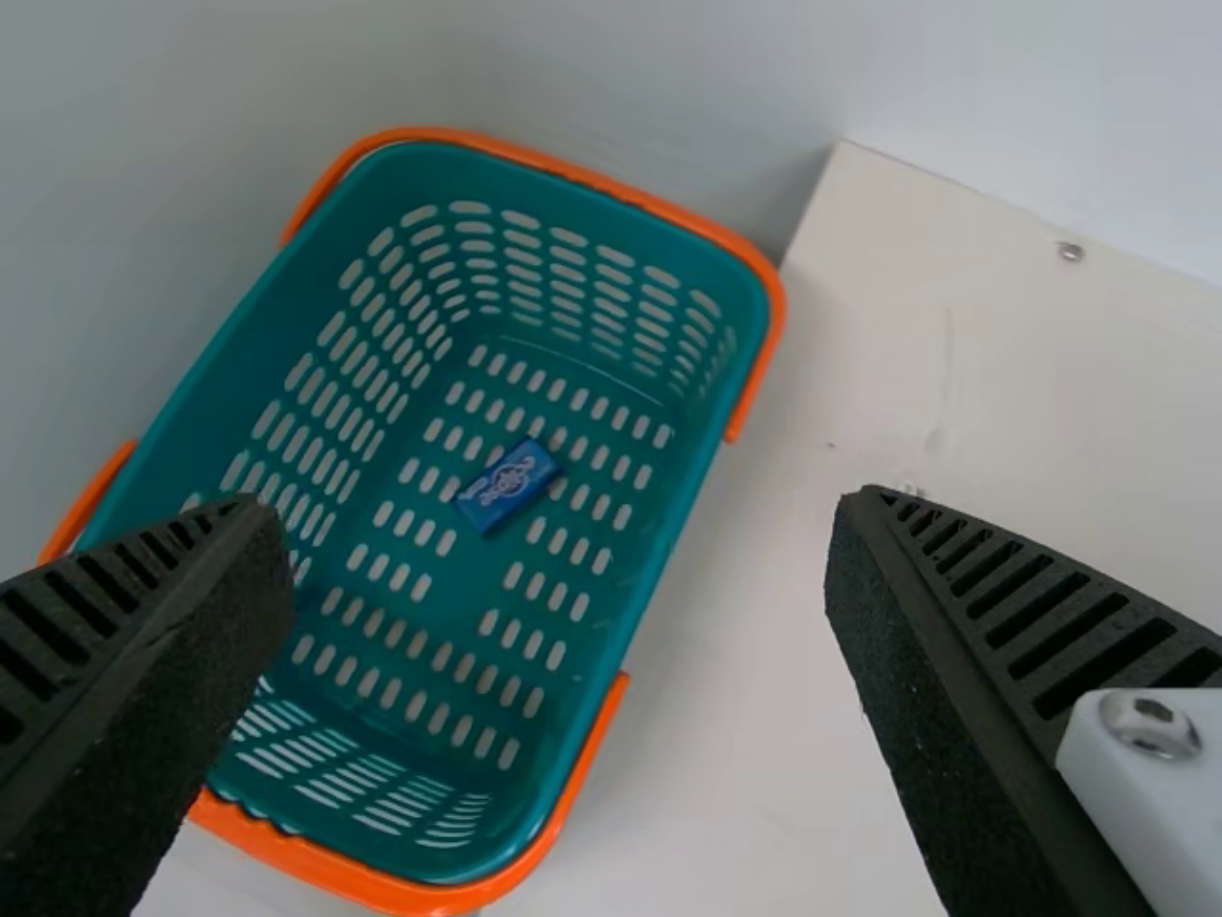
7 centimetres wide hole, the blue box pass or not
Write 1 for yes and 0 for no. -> 1
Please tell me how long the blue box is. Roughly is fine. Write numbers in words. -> seven centimetres
